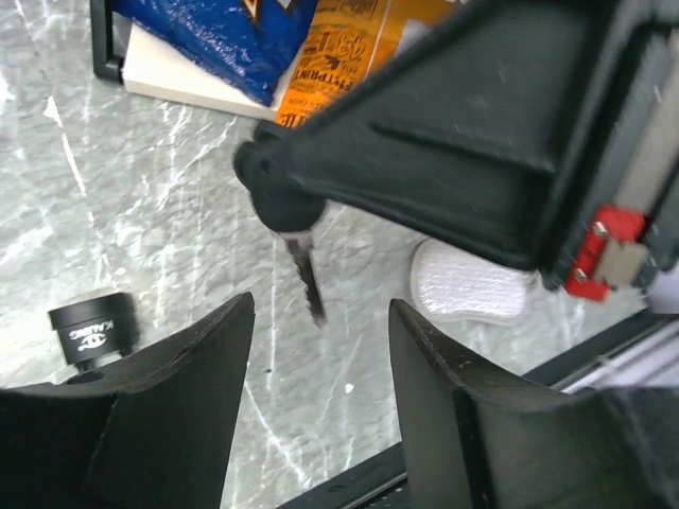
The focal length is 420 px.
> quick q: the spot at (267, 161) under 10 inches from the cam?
yes
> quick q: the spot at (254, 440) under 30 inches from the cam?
yes
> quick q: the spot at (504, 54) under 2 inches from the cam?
no
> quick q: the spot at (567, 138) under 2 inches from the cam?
no
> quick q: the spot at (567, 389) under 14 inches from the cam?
no
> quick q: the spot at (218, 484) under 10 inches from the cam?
yes
